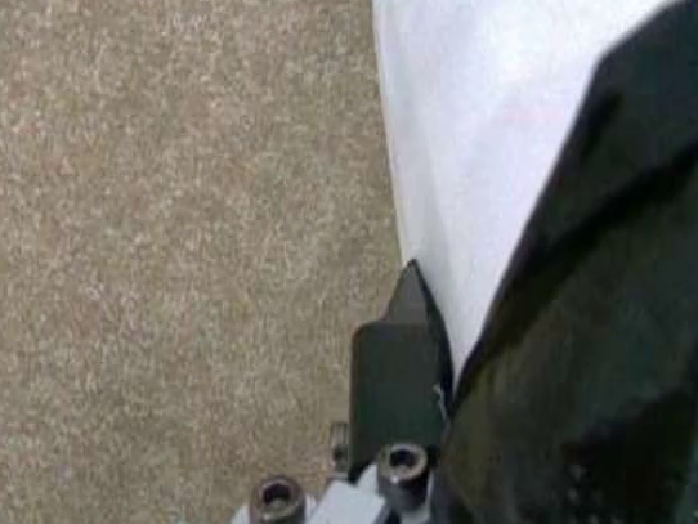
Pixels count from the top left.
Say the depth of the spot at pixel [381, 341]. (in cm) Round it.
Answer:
The depth is 12 cm.
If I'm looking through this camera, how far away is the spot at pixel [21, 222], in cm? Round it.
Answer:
Close to 31 cm.
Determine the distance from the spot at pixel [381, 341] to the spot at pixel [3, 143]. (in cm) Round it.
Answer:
Best guess: 26 cm.
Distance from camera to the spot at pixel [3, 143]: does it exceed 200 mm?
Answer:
yes
